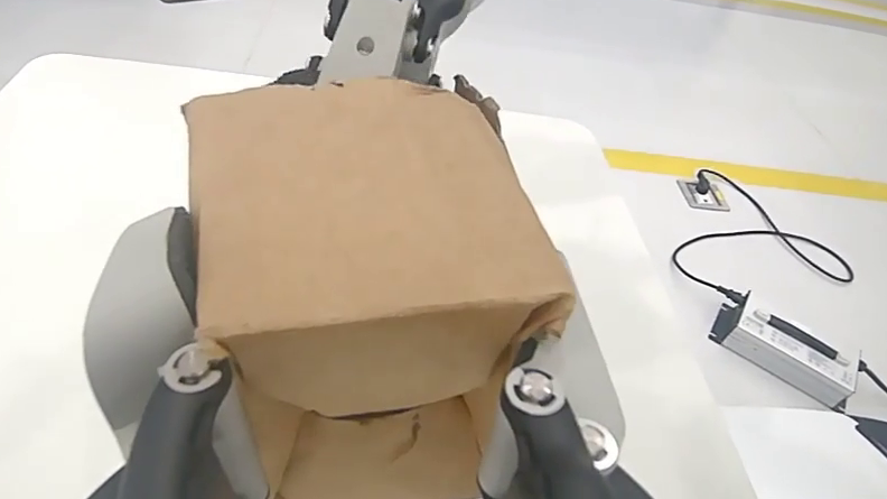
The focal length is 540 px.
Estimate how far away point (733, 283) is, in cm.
132.1
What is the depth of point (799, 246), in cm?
144.1
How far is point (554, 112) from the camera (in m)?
1.831
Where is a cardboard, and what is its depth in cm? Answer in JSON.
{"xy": [376, 260], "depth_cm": 10.0}
